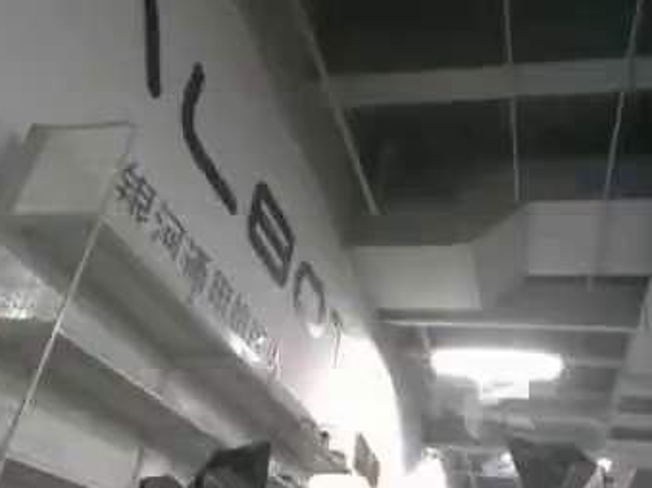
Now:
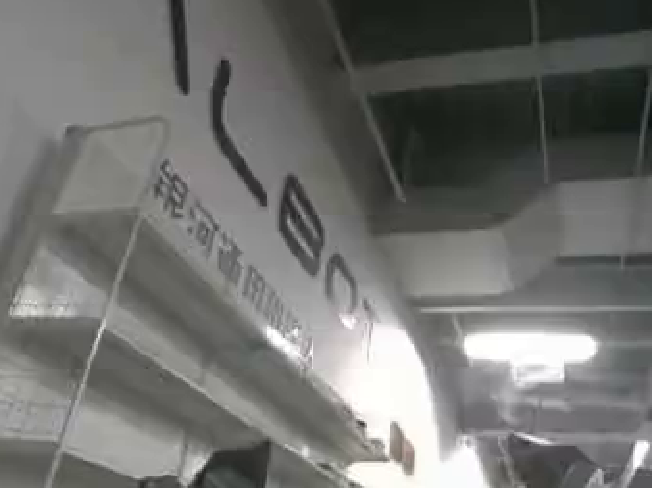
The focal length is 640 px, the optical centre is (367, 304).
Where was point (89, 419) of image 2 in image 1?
[38, 424]
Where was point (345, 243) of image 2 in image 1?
[315, 252]
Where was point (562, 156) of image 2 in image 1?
[533, 177]
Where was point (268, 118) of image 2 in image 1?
[241, 125]
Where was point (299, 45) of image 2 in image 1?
[275, 54]
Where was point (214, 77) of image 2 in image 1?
[187, 81]
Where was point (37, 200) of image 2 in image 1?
out of view
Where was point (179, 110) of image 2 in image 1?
[149, 113]
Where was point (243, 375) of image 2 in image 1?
[204, 383]
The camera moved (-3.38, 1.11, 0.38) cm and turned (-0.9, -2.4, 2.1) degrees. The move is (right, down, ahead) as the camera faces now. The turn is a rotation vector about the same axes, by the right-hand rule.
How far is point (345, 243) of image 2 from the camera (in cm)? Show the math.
Same point in image 1: (315, 252)
Lens distortion: small
Corrected for the turn = (315, 252) rotated by (0.9, 2.4, -2.1) degrees = (340, 243)
Shift in x = 340 - 345 = -5 px, too small to triangulate
Estimated depth ≈ 428.8 cm
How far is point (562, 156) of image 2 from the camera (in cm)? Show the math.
Same point in image 1: (533, 177)
Lens distortion: small
Corrected for the turn = (533, 177) rotated by (0.9, 2.4, -2.1) degrees = (557, 158)
Shift in x = 557 - 562 = -5 px, too small to triangulate
Estimated depth ≈ 447.3 cm
